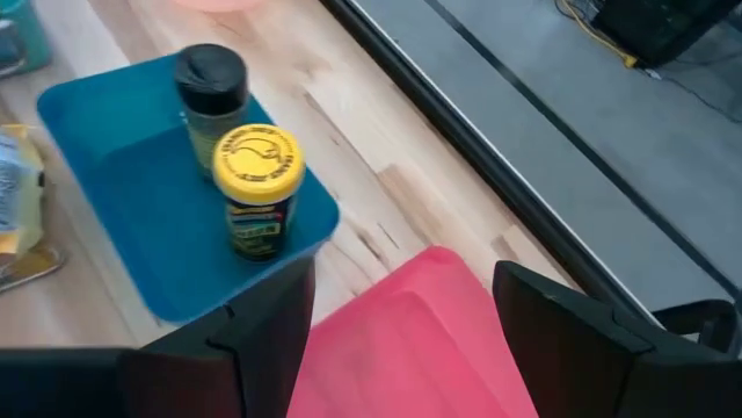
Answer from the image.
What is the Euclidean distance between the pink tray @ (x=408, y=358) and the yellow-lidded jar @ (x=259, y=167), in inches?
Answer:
Approximately 7.2 inches.
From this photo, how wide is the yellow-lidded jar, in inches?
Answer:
1.7 inches
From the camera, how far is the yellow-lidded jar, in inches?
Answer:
Close to 8.1 inches.
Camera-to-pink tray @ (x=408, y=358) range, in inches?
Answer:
It's 11.4 inches away.
